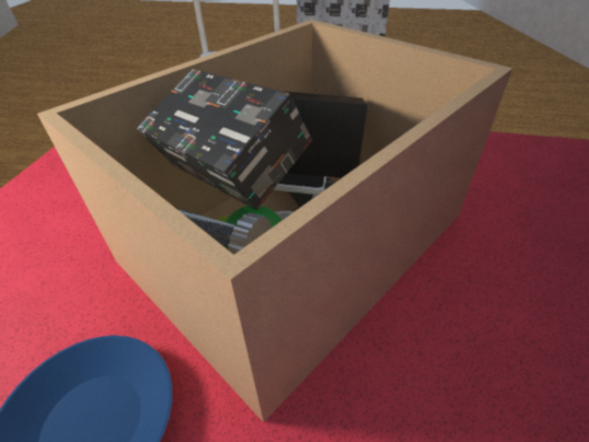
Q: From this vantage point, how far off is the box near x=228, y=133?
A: 33.5 centimetres
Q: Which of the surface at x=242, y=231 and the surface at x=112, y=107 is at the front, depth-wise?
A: The surface at x=242, y=231
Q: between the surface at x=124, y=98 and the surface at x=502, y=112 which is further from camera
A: The surface at x=502, y=112
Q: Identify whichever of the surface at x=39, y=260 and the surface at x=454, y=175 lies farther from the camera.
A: The surface at x=39, y=260
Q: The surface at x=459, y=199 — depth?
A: 52.1 centimetres
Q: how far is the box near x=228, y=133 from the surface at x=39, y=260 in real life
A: 37.5 centimetres
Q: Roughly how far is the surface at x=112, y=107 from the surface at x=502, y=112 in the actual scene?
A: 251.1 centimetres
